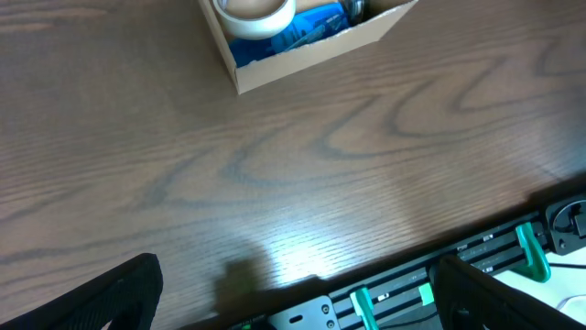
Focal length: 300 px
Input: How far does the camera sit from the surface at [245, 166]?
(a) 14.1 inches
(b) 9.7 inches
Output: (a)
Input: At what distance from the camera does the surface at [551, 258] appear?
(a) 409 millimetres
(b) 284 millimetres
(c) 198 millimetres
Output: (a)
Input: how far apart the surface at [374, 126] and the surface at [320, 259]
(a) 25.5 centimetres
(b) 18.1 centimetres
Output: (b)
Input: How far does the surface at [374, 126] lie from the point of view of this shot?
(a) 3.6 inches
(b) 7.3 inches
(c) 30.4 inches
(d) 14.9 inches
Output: (d)
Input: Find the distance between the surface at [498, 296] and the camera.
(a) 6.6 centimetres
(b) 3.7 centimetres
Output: (a)
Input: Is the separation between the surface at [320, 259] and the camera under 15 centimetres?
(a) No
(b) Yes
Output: (a)
